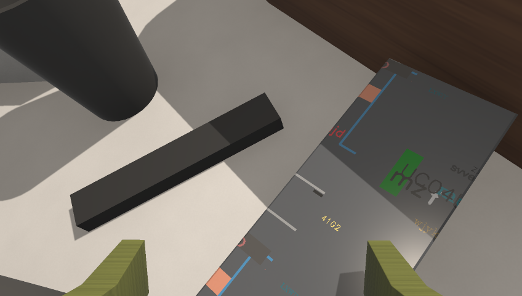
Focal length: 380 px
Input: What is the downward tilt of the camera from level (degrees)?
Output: 59°.
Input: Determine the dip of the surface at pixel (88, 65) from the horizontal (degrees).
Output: 84°.
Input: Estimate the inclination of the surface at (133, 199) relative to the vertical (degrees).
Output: 1°.
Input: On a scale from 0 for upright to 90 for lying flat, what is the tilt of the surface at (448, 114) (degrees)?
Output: 90°.
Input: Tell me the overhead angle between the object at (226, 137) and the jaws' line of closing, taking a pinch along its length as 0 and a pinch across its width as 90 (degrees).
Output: 26°.
